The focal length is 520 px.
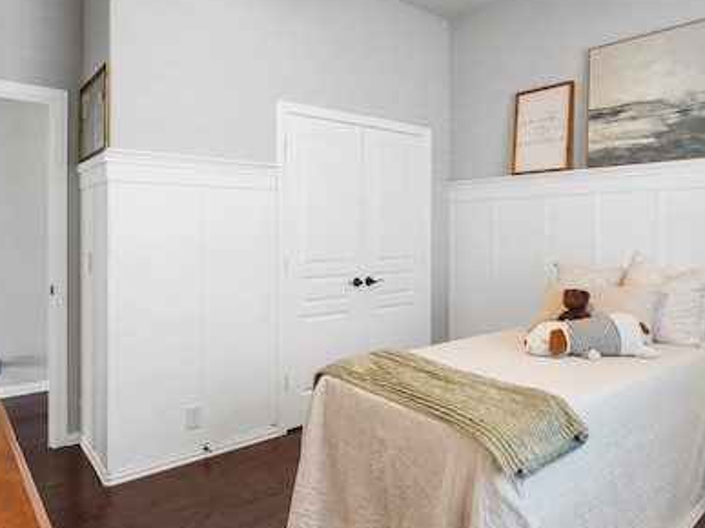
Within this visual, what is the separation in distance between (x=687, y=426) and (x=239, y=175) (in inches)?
106

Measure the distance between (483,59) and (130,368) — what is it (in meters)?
3.26

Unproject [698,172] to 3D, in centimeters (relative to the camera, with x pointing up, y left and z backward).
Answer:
(51, -193, -263)

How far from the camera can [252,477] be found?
9.51 ft

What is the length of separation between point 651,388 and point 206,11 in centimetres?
303

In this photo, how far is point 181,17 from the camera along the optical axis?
297cm

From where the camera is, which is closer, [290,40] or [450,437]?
[450,437]

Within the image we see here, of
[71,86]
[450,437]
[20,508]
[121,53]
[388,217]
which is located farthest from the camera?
[388,217]

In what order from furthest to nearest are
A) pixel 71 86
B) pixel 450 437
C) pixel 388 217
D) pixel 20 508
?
pixel 388 217, pixel 71 86, pixel 450 437, pixel 20 508

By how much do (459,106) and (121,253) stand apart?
9.05 feet

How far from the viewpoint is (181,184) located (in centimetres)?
303

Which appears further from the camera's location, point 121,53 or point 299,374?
point 299,374

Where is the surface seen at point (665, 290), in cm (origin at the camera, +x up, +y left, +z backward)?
(-14, -161, -248)

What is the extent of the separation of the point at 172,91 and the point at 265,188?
76 centimetres

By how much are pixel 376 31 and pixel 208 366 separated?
8.59ft

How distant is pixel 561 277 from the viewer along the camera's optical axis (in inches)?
115

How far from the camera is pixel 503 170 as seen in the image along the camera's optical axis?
3810mm

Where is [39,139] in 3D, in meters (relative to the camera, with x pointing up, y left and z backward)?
(1.02, 2.49, -4.44)

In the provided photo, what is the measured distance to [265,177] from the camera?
10.9ft

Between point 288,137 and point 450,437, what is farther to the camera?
point 288,137

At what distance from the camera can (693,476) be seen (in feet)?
7.06

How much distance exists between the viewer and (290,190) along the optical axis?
3.44 m

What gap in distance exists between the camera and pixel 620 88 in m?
3.02
